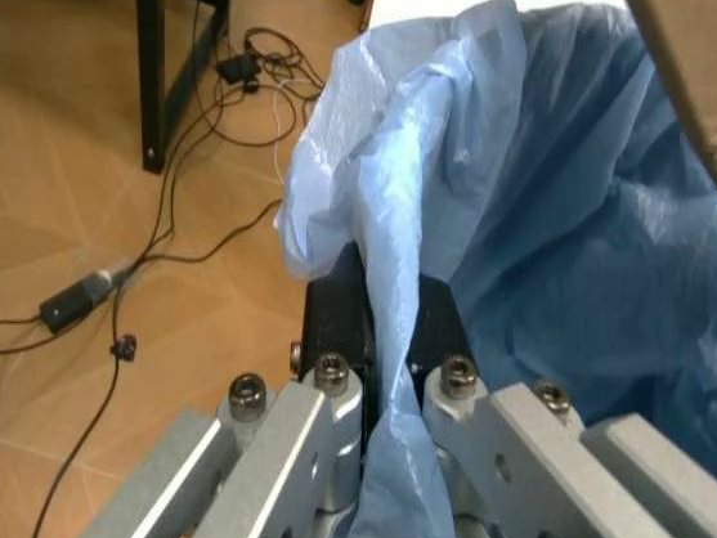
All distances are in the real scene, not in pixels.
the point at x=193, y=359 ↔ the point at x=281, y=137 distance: 74.0 cm
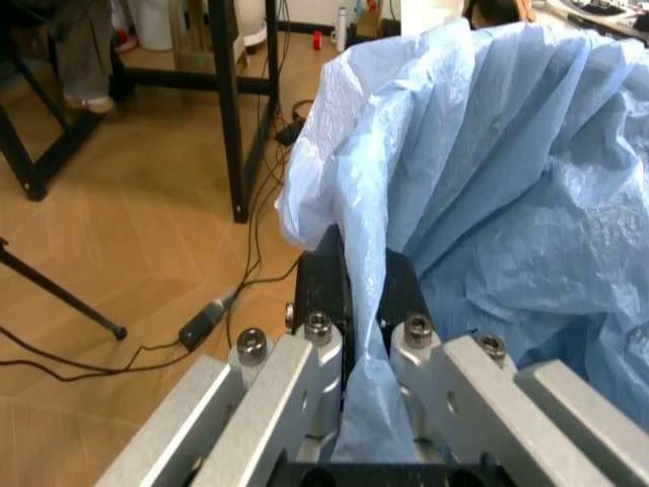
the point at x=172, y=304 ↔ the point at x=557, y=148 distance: 114.9 cm
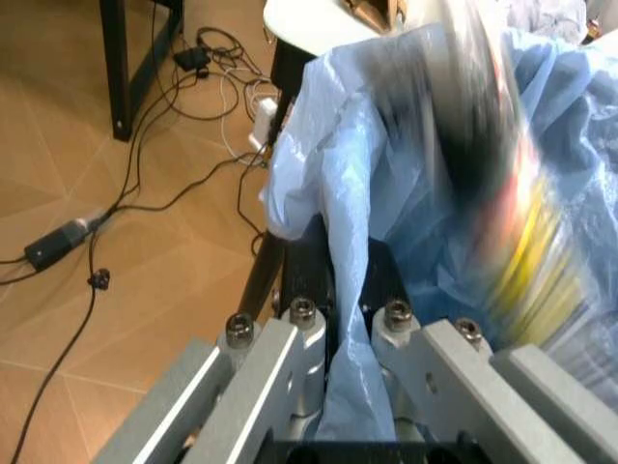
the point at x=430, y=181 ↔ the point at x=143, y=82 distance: 140.8 cm
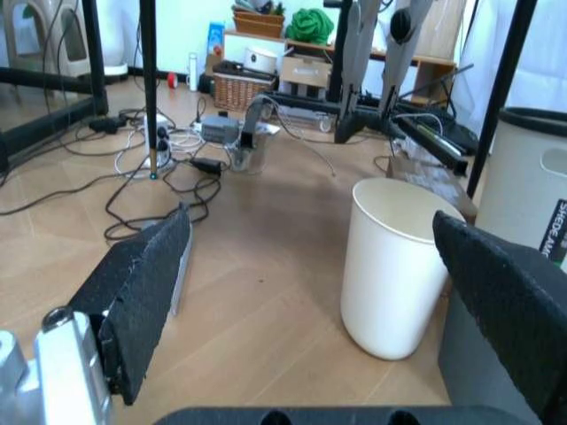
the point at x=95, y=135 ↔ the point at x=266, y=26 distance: 135.6 cm
